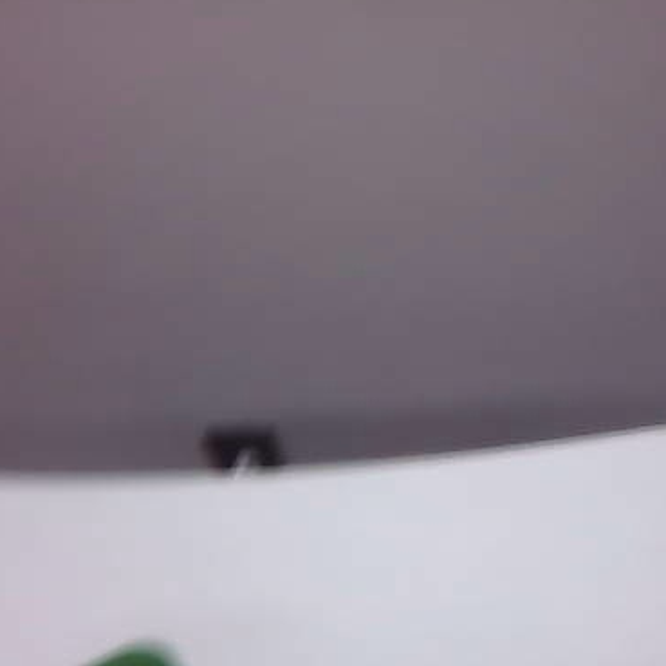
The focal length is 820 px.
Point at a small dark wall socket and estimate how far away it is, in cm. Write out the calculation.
Position in the image: (233, 448)
Edges: (203, 448), (278, 448)
Span in pixels = 278 - 203 = 75 px
Real span ≈ 9.6 cm
Distance = focal length · real span / span in pixels = 820 · 9.6 / 75 = 105.0 cm
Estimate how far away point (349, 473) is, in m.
0.510
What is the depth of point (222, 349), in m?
0.883
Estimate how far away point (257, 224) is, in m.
0.769
